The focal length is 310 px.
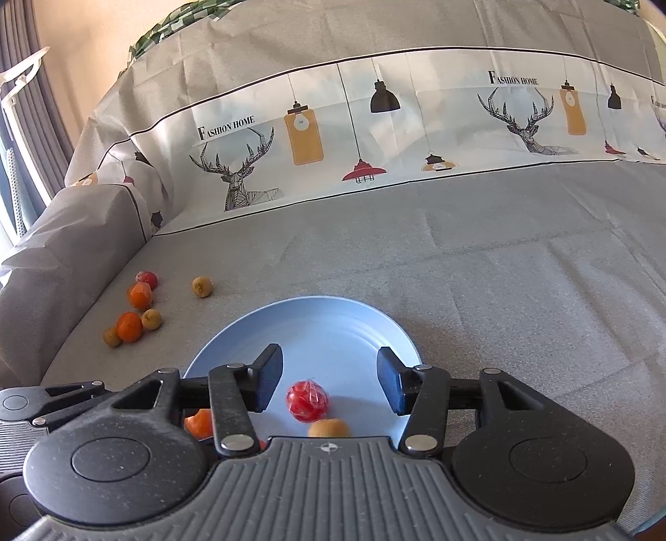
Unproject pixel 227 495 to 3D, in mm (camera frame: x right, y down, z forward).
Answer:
(-17, 37, 42)

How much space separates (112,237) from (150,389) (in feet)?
1.61

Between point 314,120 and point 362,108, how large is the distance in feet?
0.32

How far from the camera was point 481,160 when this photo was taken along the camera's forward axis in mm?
492

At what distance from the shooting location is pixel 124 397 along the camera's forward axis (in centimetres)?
6.5

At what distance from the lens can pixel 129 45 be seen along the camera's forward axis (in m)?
0.57

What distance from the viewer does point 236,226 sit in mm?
516

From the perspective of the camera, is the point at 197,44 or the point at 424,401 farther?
the point at 197,44

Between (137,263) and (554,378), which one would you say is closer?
(554,378)

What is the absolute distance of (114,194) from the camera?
0.44 meters

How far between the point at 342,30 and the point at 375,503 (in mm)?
673

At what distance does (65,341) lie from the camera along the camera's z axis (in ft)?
1.05

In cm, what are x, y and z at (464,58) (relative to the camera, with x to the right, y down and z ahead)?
(27.1, -44.0, 46.3)

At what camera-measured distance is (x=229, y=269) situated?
415 mm

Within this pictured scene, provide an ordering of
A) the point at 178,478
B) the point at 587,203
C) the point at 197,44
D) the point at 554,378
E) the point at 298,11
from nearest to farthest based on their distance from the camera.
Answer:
1. the point at 178,478
2. the point at 554,378
3. the point at 587,203
4. the point at 298,11
5. the point at 197,44

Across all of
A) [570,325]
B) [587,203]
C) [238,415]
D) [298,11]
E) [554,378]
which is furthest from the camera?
[298,11]

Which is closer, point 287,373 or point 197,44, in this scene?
point 287,373

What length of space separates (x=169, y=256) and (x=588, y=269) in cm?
60.4

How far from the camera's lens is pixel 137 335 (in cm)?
33.1

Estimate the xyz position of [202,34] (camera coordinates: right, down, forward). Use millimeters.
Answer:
(-271, -528, 478)

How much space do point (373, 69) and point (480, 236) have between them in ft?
1.30

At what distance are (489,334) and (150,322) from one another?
370 mm

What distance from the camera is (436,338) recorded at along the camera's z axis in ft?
0.83
